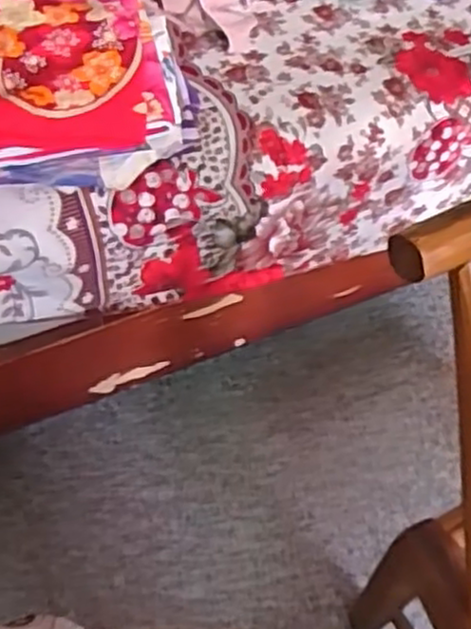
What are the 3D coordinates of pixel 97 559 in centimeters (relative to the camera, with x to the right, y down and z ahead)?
(-16.6, 28.4, 90.4)

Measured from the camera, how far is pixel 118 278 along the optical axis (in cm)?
66.6

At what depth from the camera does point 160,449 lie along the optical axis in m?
0.98

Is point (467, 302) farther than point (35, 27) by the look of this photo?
No

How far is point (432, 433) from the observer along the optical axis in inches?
40.46

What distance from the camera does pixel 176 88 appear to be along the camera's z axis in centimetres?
60.3

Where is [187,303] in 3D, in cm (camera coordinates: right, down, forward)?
(-5.2, -1.5, 77.6)

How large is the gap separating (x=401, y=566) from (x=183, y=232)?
1.176 ft

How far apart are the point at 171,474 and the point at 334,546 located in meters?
0.22

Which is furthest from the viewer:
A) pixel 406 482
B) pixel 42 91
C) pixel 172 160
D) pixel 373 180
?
pixel 406 482

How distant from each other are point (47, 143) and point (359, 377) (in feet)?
2.15

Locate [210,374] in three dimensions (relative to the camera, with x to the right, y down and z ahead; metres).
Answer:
(-0.037, 0.080, 1.046)

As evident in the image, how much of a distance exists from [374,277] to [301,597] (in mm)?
389

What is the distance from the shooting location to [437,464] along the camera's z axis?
1003mm

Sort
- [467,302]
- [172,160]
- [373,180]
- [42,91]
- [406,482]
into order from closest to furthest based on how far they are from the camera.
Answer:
[467,302], [42,91], [172,160], [373,180], [406,482]

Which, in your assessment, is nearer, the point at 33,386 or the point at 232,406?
the point at 33,386

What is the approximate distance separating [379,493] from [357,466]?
0.04 meters

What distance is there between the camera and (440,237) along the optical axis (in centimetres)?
43.3

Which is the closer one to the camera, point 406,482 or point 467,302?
point 467,302

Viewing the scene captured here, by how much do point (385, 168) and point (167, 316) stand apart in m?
0.28

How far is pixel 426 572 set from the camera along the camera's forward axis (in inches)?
25.91

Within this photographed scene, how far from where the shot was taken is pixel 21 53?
0.53 meters

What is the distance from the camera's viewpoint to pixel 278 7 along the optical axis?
76.6 centimetres
